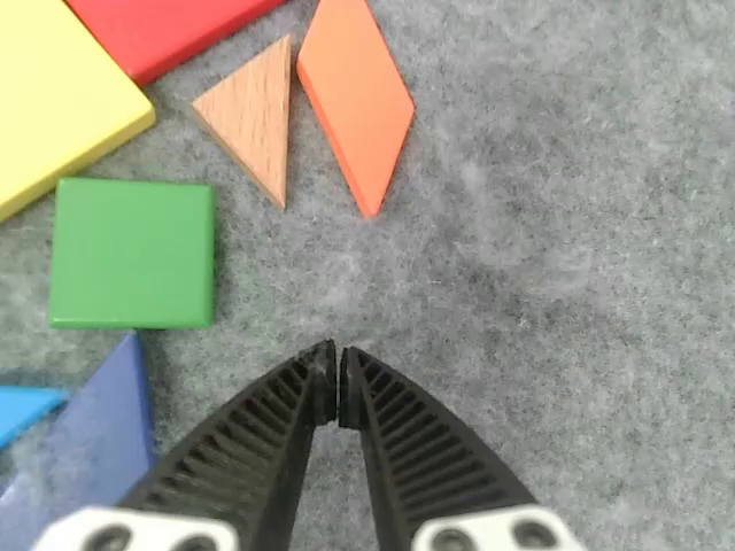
Camera distance of point <654, 126>? (Unit: centimetres)
Approximately 17.2 cm.
Is distance camera to point <333, 149> smaller than 33 cm?
Yes.
How far is point <386, 198> from where the picture was taken? (Unit: centimetres)
Approximately 14.8 cm.
Quick check: how far is point <648, 299> from point <654, 126>? (Unit: centimetres)
Approximately 5.7 cm.
Depth of point <302, 290> from the viewer? (Unit: centimetres)
Approximately 14.0 cm.
